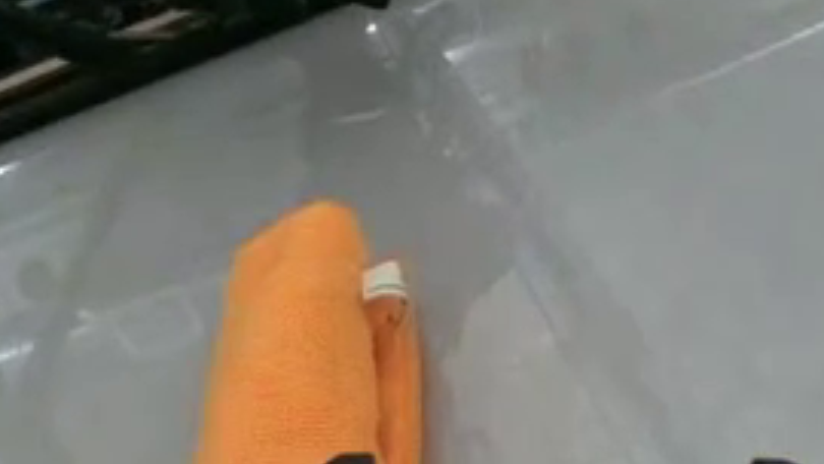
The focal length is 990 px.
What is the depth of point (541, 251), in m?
0.388
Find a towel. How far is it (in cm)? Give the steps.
Position in the image: (312, 373)
Edges: (213, 372), (419, 394)
Size in the image = sqrt((419 - 213)**2 + (394 - 372)**2) = 207 px
Actual size ~ 6.4 cm
Depth = focal length * actual size / size in the image = 990 * 6.4 / 207 = 30.6 cm
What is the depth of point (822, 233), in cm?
34.2
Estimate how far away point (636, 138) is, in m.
0.436
